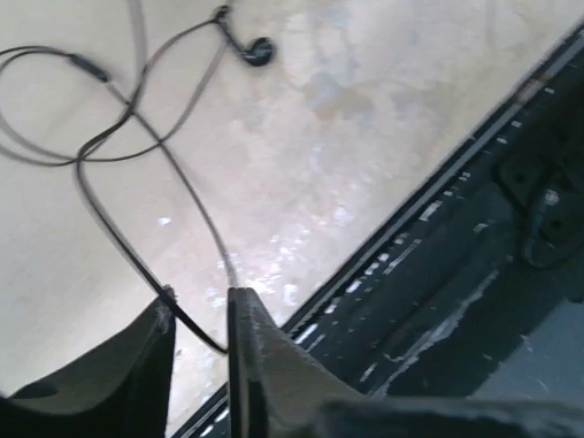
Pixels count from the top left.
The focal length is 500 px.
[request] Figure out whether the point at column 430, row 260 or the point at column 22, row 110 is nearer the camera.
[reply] The point at column 22, row 110.
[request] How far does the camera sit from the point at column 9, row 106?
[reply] 25.7 cm.
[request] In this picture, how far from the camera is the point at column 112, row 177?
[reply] 27.5 cm.
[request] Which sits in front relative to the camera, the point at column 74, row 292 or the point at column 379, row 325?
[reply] The point at column 74, row 292.
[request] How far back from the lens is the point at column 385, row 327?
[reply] 32.2 cm.
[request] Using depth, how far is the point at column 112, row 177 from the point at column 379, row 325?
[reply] 18.9 cm.
